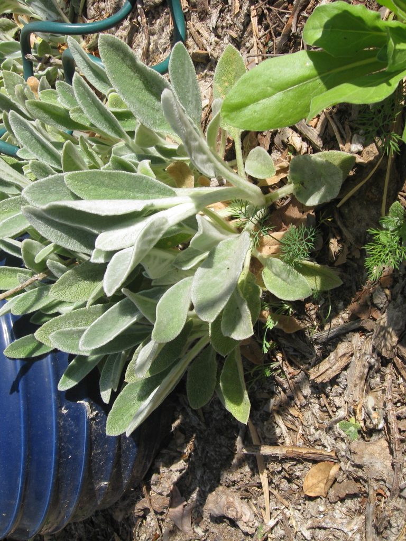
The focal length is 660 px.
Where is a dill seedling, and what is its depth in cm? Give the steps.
Position in the image: (273, 320)
Endpoints: (262, 352), (280, 300)
Span in pixels = √((280 − 262)² + (352 − 300)²) = 55 px
Physical span ≈ 4.7 cm
Depth = focal length × physical span / span in pixels = 660 × 4.7 / 55 = 56.4 cm
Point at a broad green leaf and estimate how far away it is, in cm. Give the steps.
Position in the image: (291, 87)
Endpoints: (221, 113), (375, 53)
Span in pixels = √((375 − 221)² + (113 − 53)²) = 165 px
Physical span ≈ 11.6 cm
Depth = focal length × physical span / span in pixels = 660 × 11.6 / 165 = 46.4 cm
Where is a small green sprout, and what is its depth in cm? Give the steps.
Position in the image: (297, 243)
Endpoints: (284, 262), (311, 225)
Span in pixels = √((311 − 284)² + (262 − 225)²) = 46 px
Physical span ≈ 3.6 cm
Depth = focal length × physical span / span in pixels = 660 × 3.6 / 46 = 51.7 cm
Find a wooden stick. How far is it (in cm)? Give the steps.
Position in the image: (289, 451)
Endpoints: (243, 448), (336, 456)
Span in pixels = √((336 − 243)² + (456 − 448)²) = 93 px
Physical span ≈ 8.4 cm
Depth = focal length × physical span / span in pixels = 660 × 8.4 / 93 = 59.6 cm
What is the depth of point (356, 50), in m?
0.457
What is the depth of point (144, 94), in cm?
49.2
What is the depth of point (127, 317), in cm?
50.9
